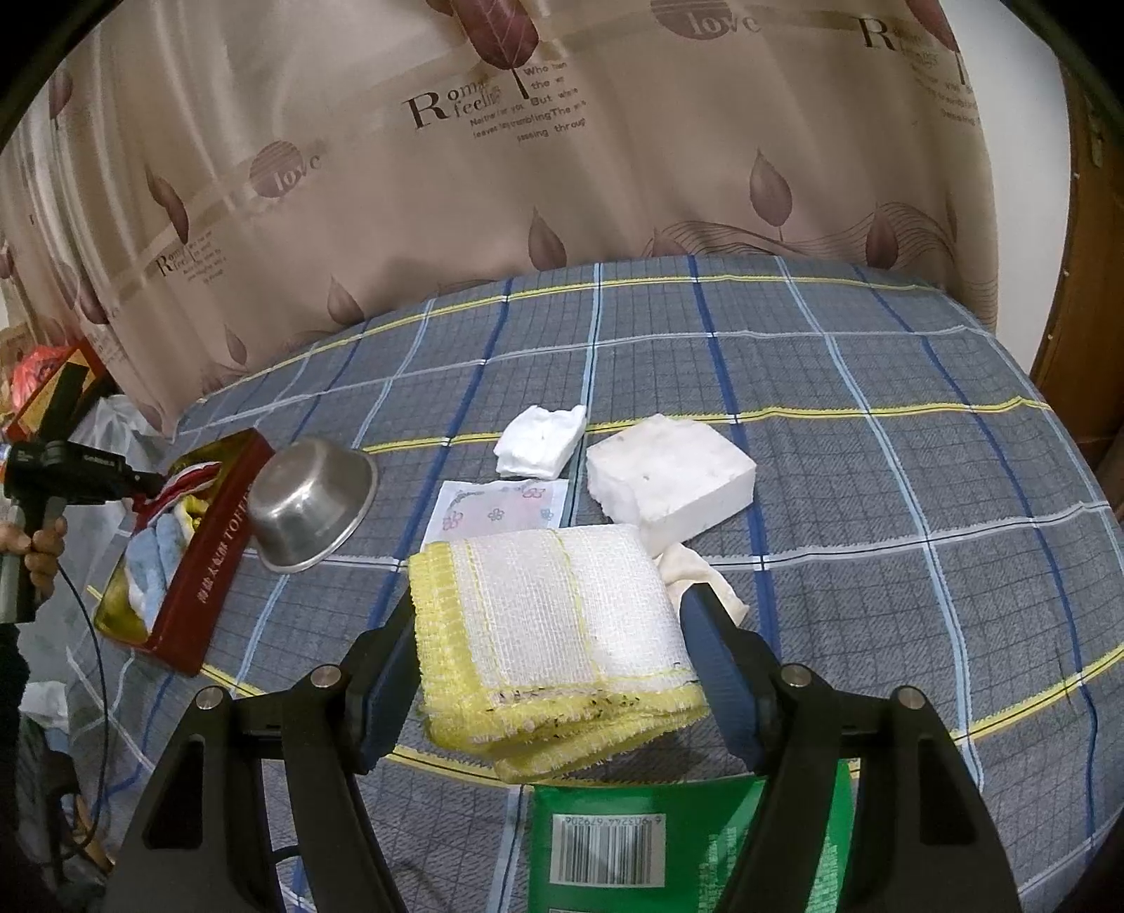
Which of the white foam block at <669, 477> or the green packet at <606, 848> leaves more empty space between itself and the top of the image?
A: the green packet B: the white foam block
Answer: A
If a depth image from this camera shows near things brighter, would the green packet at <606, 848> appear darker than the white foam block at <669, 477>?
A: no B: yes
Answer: A
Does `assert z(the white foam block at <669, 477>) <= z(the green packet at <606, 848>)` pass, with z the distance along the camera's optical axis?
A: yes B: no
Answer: B
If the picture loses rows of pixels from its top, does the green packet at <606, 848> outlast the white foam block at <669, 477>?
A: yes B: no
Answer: A
